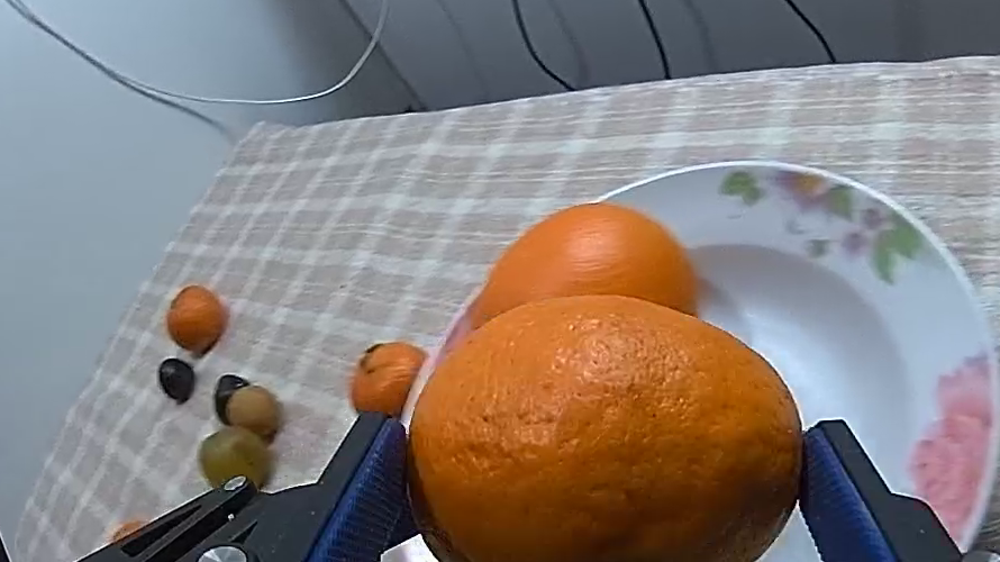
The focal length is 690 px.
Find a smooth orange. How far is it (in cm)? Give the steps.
Position in the image: (587, 246)
Endpoints: (493, 265), (687, 256)
Apparent size = √((687 - 493)² + (265 - 256)²) = 194 px
True size ≈ 5.6 cm
Distance = focal length × true size / apparent size = 690 × 5.6 / 194 = 19.9 cm
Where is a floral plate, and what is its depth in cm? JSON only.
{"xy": [811, 266], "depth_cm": 20.8}
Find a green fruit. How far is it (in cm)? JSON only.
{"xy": [230, 454], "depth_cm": 26.1}
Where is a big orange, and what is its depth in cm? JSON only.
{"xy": [587, 434], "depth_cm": 9.9}
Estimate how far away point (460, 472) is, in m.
0.102
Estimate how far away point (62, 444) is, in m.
0.377
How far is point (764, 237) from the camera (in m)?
0.220
